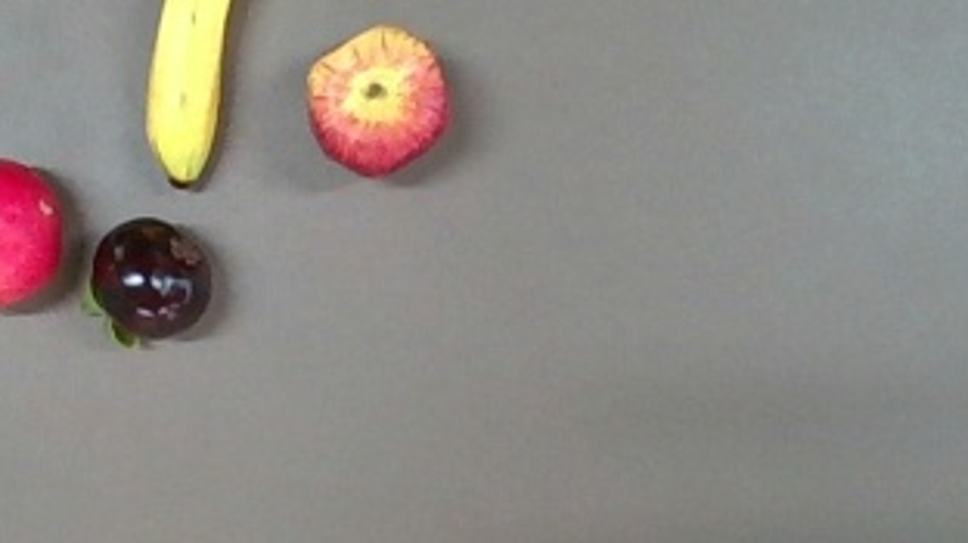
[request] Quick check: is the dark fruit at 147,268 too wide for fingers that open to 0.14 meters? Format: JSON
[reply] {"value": false}
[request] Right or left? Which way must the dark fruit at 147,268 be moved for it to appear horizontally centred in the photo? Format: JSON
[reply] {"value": "right"}
